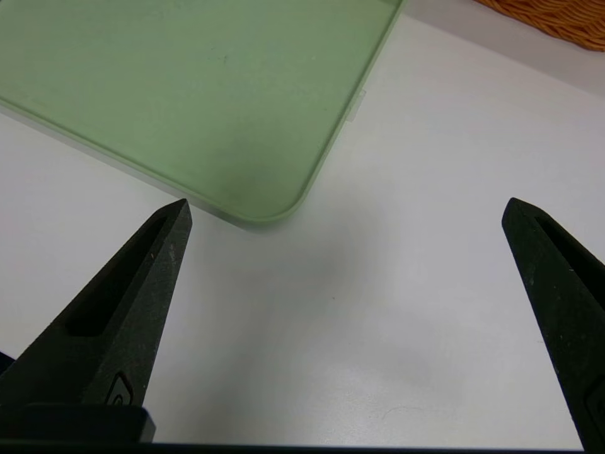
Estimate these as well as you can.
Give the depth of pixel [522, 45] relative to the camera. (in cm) ~34.1 cm
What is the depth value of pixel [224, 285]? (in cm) ~27.7 cm
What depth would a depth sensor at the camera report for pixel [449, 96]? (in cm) ~32.4 cm
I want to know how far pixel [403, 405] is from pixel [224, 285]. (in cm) ~14.0 cm
